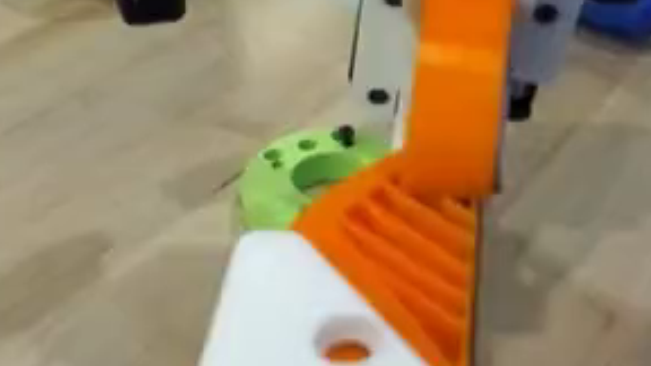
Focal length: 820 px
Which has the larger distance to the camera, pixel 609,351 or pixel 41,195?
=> pixel 41,195
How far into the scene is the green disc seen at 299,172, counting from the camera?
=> 43.6 cm
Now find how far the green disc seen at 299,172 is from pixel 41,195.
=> 13.6 cm
